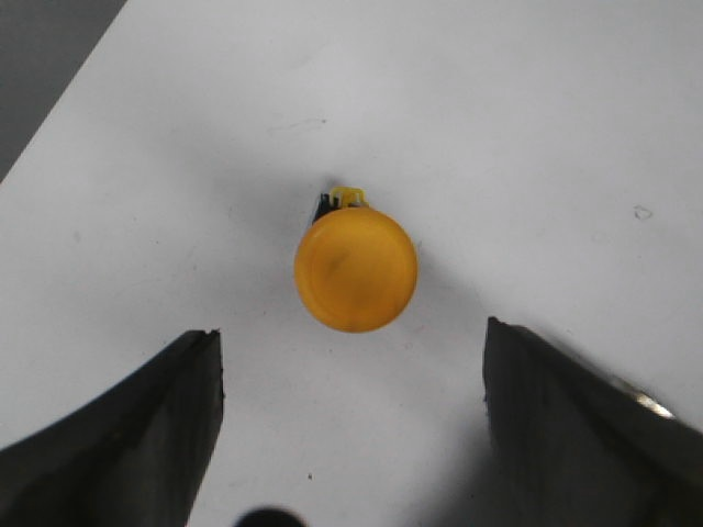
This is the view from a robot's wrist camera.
Ignore everything else; how wide is the yellow button?
A) 1.4cm
B) 2.3cm
C) 3.8cm
Answer:
C) 3.8cm
Looking at this photo, what's the depth of the yellow button?
A) 3.8cm
B) 16.4cm
C) 7.9cm
Answer:
B) 16.4cm
